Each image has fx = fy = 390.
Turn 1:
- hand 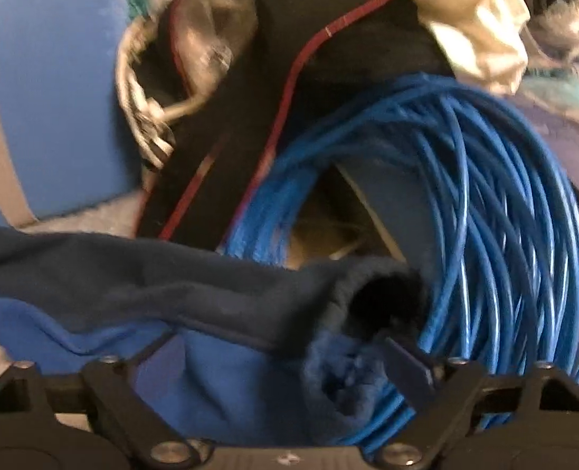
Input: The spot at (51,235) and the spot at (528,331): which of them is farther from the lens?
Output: The spot at (51,235).
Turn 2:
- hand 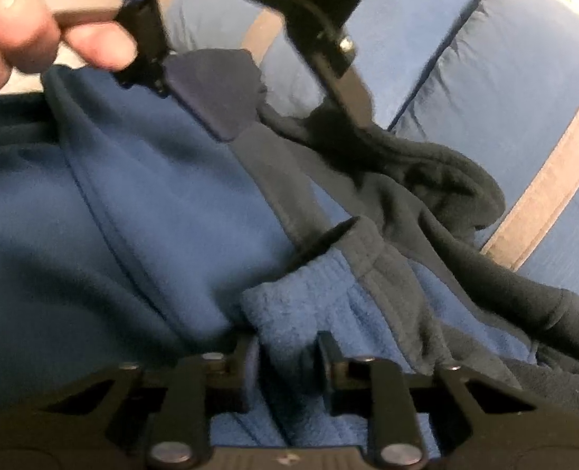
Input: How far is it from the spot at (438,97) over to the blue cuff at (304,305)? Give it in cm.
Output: 35.0 cm.
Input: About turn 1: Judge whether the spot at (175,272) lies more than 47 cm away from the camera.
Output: No.
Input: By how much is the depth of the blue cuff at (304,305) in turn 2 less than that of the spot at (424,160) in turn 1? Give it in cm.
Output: 7.2 cm.
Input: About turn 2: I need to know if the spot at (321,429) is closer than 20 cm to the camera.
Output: Yes.
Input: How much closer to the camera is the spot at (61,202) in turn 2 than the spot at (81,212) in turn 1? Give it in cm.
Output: 24.7 cm.
